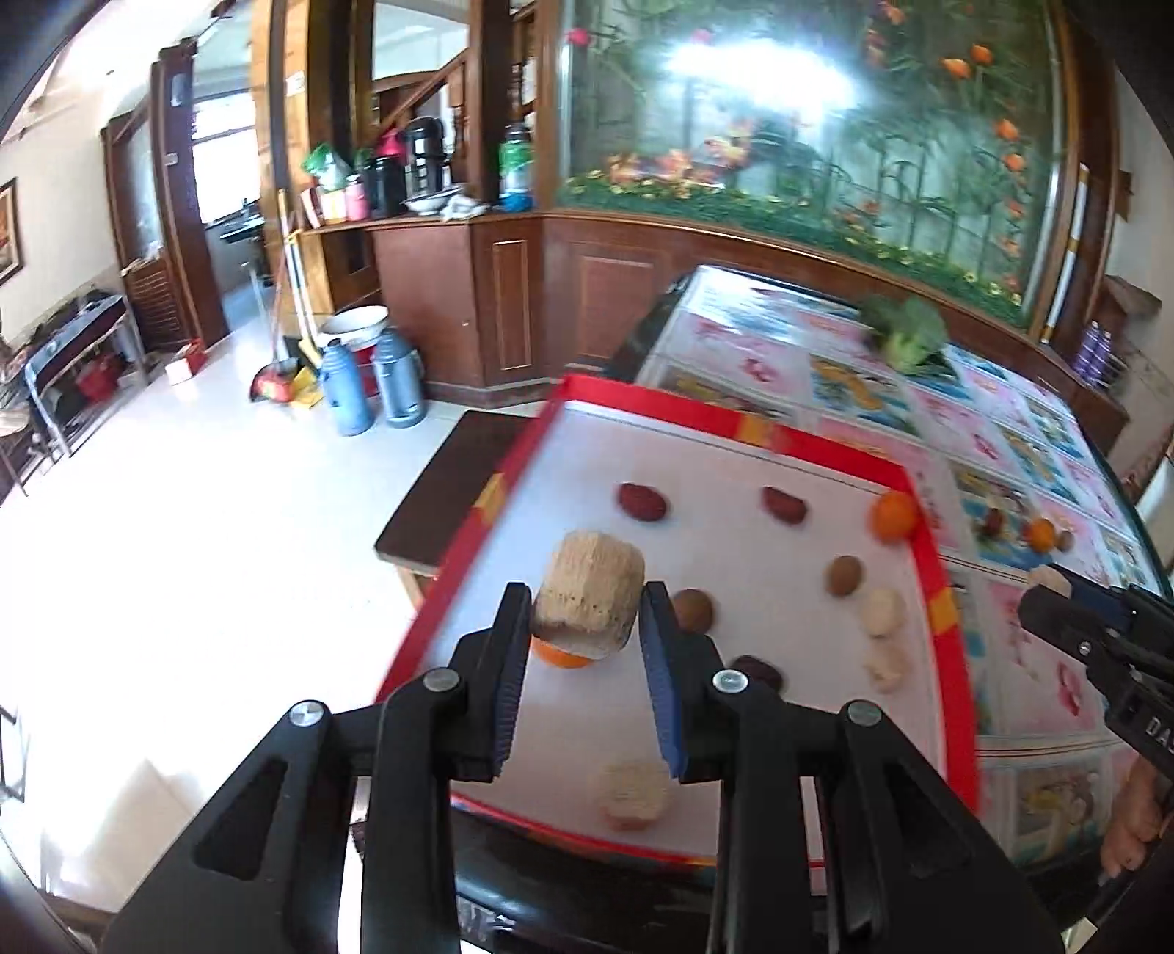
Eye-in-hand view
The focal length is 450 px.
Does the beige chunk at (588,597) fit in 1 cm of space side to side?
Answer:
no
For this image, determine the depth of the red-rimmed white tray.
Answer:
roughly 30 cm
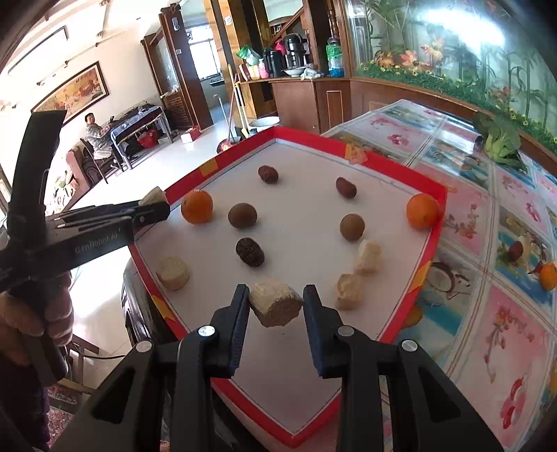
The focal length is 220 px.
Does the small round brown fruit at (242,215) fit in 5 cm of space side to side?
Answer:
yes
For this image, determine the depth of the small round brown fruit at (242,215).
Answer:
roughly 19 cm
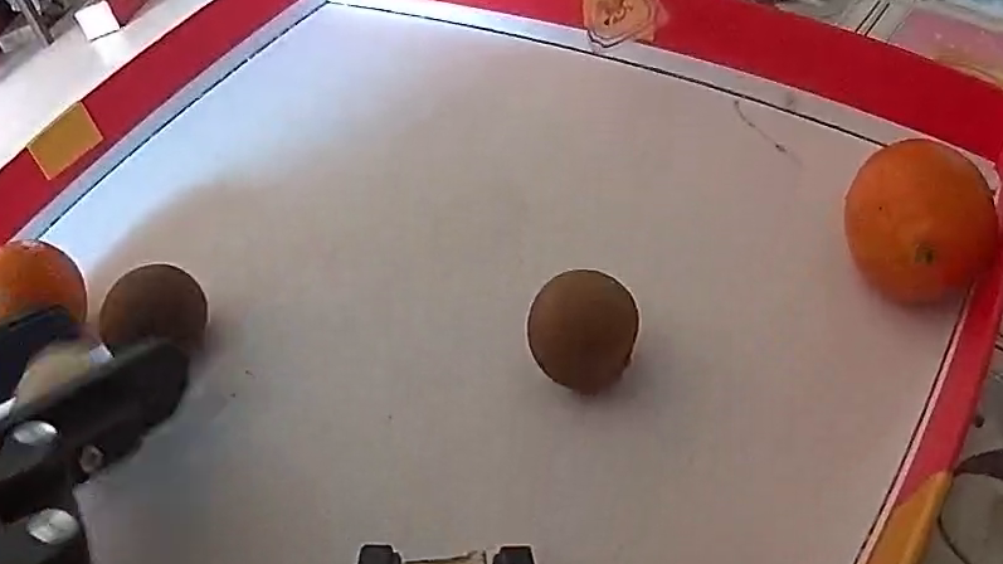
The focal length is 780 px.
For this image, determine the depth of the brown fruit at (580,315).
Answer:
roughly 14 cm
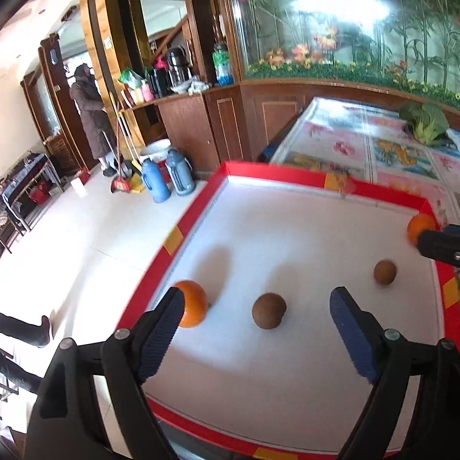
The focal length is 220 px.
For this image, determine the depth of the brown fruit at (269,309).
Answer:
roughly 14 cm
